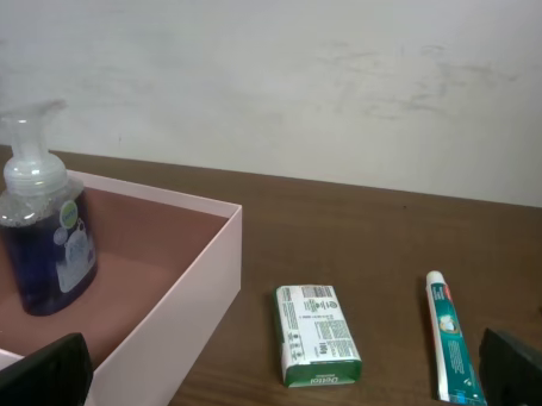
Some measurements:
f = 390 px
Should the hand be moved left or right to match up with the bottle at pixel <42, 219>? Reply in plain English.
To center on the bottle at pixel <42, 219>, the arm must translate left.
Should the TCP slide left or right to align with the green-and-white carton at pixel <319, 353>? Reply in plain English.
Measured against the claw, the green-and-white carton at pixel <319, 353> lies right.
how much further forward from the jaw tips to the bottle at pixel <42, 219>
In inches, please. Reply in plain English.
The along-axis distance from the fingertips to the bottle at pixel <42, 219> works out to 7.6 in.
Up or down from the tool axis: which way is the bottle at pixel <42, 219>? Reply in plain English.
In the tool frame, the vertical direction toward the bottle at pixel <42, 219> is down.
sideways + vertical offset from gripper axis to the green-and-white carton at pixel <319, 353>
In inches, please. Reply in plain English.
In the end effector's frame, pointing the fingers straight at the green-and-white carton at pixel <319, 353> calls for a shift of 1.2 in right and 5.4 in down.
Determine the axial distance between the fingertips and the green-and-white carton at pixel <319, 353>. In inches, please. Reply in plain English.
Ignoring sideways offset, the green-and-white carton at pixel <319, 353> is ahead of the fingertips along the approach axis by 5.6 in.
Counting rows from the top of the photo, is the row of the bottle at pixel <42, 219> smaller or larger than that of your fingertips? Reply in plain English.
The row number is smaller for the bottle at pixel <42, 219>.
